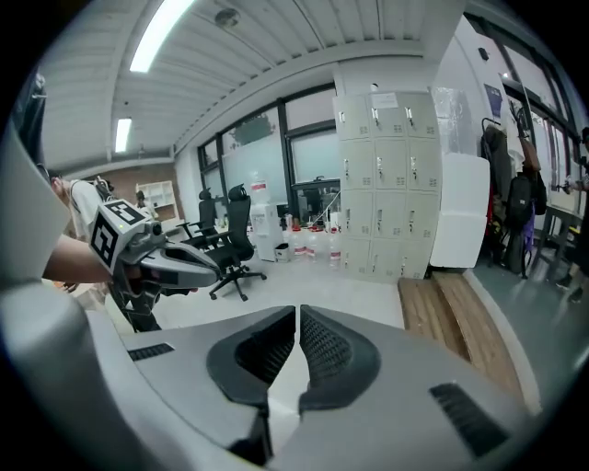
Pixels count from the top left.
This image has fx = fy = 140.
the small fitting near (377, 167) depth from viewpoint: 1078 millimeters
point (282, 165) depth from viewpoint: 2322 millimeters
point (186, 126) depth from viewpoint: 2394 millimeters
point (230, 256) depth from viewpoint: 1360 millimeters
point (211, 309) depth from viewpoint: 1303 millimeters
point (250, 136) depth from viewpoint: 2423 millimeters
